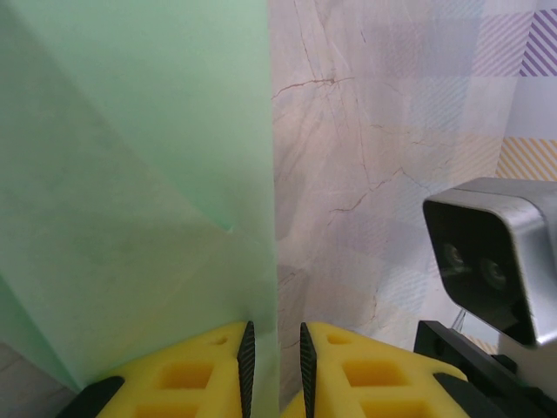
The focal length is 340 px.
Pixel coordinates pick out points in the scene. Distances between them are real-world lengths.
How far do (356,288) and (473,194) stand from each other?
0.245 ft

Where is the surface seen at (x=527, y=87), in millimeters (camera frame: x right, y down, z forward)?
(373, -180, 496)

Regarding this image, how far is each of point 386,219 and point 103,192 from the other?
5.67 inches

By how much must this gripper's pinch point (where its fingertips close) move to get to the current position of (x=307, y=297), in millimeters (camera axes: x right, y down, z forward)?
(12, -3, 33)

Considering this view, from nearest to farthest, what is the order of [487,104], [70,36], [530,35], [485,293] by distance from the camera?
[70,36] < [485,293] < [487,104] < [530,35]

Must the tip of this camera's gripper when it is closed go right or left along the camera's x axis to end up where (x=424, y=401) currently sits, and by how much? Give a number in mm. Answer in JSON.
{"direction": "right", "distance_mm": 24}

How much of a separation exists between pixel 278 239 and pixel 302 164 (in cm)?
2.4

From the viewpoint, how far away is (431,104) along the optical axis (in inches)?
7.42

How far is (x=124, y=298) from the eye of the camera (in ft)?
0.210

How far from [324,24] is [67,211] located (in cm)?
8.2

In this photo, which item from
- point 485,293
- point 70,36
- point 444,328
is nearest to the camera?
point 70,36

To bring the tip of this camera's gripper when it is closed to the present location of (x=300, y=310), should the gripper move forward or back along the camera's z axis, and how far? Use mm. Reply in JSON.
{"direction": "forward", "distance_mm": 31}

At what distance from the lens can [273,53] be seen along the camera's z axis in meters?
0.083

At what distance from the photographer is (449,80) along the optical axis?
0.206 metres

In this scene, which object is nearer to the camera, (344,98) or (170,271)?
(170,271)

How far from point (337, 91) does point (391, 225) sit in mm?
95

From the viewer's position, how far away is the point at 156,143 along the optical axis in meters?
0.063

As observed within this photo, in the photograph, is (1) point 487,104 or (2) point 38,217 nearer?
(2) point 38,217

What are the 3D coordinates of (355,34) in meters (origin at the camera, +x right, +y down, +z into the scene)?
(0.027, -0.057, 0.110)

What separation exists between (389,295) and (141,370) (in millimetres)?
173

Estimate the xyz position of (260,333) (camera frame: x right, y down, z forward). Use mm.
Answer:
(-4, 37, 103)

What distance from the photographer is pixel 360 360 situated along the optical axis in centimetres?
6.9

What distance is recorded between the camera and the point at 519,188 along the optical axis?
9.7cm

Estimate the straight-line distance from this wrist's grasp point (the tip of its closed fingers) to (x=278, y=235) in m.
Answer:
0.029

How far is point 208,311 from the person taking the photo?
82 millimetres

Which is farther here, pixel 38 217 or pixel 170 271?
pixel 170 271

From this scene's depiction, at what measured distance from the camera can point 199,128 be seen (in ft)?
0.230
